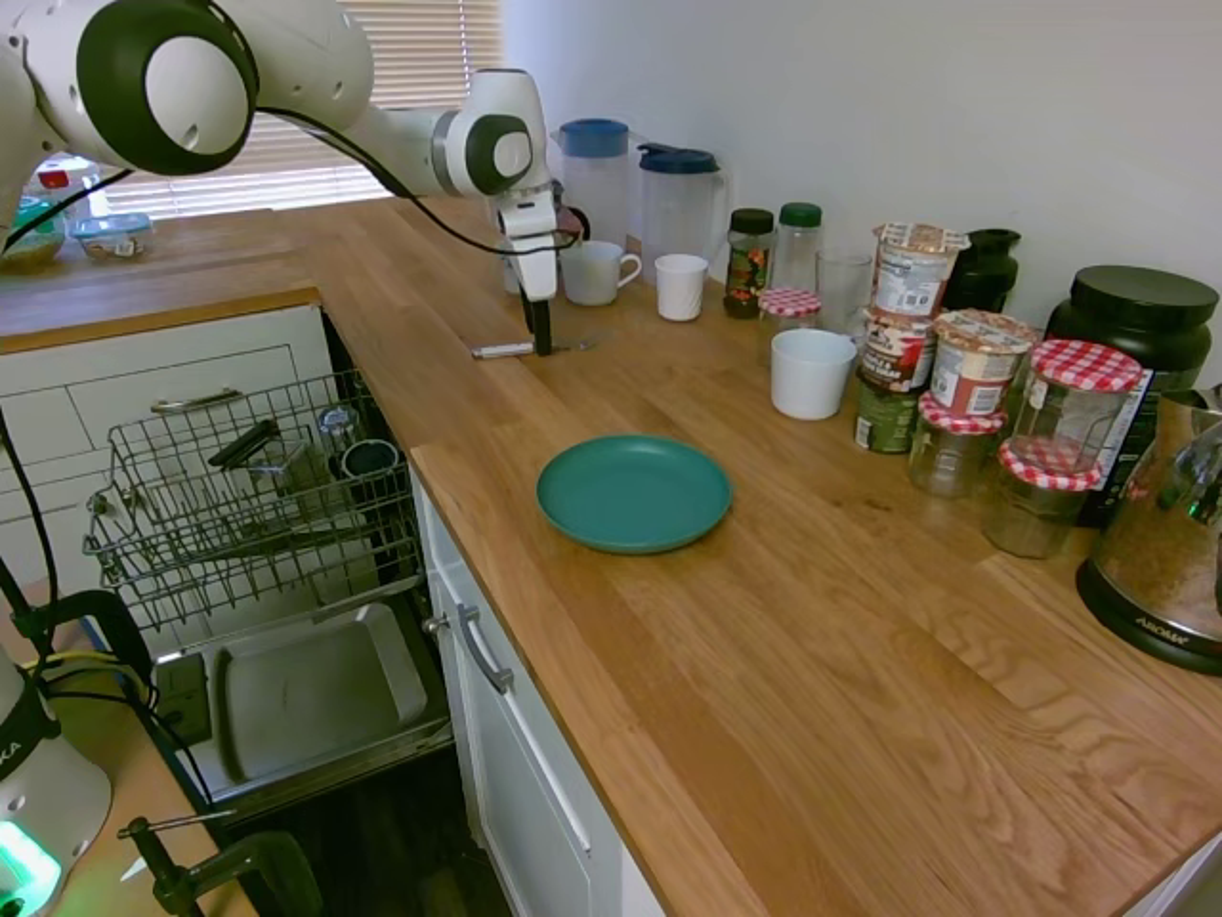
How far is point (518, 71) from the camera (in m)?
0.843
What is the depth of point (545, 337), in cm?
99.7
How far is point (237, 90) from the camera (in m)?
0.485
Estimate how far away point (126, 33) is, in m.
0.431
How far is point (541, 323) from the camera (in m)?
0.981
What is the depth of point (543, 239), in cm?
89.3
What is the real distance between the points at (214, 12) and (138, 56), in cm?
8.9
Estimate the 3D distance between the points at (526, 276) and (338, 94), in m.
0.320
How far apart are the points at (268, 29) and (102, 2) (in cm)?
11.9
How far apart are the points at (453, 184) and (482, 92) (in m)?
0.108
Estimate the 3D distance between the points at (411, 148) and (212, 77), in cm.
37.2
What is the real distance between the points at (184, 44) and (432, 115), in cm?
39.5
